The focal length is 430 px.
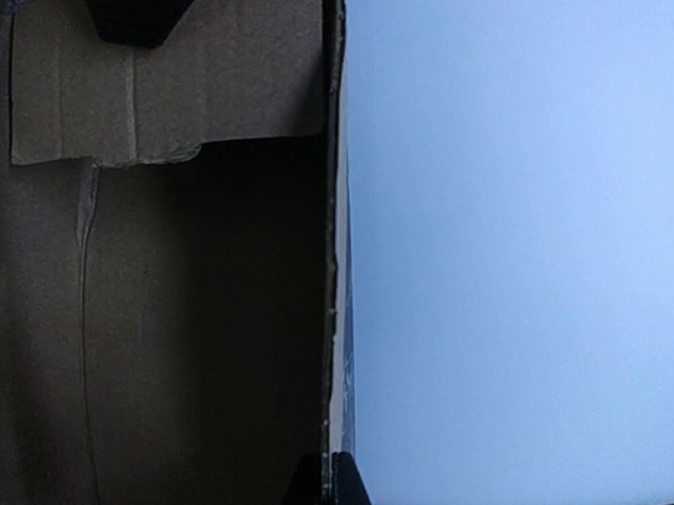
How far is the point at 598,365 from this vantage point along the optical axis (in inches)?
22.48

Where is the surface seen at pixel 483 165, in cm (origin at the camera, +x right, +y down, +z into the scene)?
(20.6, -12.2, 56.5)

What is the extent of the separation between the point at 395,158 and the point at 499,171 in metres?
0.150

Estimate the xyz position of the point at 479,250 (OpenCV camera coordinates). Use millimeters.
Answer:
(204, -4, 586)

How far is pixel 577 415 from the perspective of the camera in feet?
1.935

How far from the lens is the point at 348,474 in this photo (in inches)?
3.13

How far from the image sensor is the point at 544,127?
53.7 cm

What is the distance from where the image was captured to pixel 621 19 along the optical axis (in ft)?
1.562

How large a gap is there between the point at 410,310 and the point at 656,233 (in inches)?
15.95

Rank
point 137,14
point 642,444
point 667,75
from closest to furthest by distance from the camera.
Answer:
point 137,14 < point 667,75 < point 642,444

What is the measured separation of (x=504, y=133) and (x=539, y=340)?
0.310 meters

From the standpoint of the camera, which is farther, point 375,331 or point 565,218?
point 375,331

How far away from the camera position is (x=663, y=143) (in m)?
0.495

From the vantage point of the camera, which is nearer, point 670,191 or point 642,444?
point 670,191

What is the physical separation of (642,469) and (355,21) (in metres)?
0.912

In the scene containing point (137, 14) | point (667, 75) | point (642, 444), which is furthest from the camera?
point (642, 444)

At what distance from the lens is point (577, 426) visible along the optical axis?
59.3 centimetres

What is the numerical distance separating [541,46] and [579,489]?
29.40 inches

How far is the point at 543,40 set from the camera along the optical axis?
513 millimetres

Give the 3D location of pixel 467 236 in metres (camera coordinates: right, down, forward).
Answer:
(0.186, -0.023, 0.587)

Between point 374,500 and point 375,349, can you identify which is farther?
point 374,500

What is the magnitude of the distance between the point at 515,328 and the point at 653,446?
385 millimetres

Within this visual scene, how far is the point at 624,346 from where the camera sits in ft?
1.825
